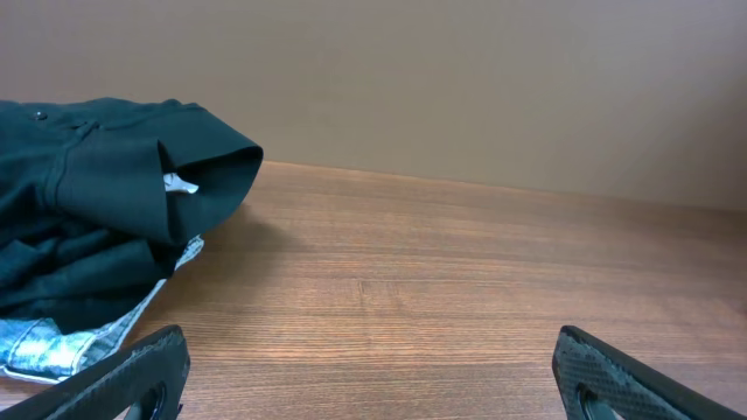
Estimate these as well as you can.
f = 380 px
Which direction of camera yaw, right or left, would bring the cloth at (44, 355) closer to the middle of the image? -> Left.
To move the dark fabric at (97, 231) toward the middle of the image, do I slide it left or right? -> Right.
